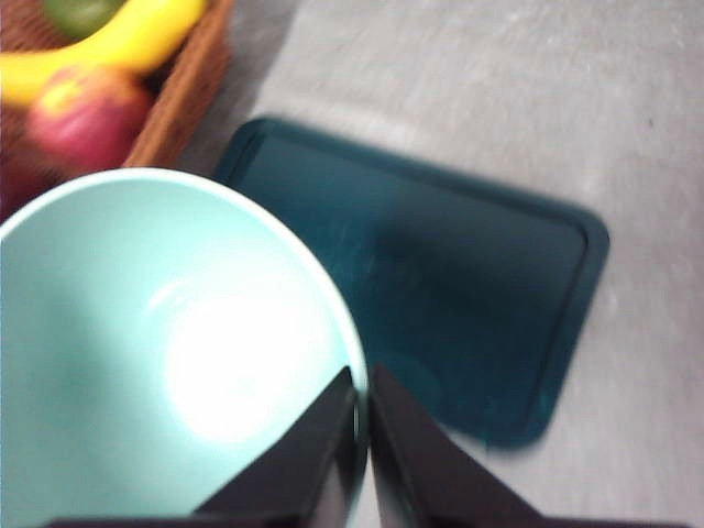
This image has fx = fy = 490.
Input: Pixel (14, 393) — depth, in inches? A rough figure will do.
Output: 6 in
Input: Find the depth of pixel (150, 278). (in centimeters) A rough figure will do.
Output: 16 cm
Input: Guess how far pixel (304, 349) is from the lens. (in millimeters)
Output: 164 mm
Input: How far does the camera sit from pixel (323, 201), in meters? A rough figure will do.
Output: 0.35 m
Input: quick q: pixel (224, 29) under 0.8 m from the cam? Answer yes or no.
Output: yes
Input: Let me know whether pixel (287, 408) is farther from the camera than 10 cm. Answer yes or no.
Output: yes
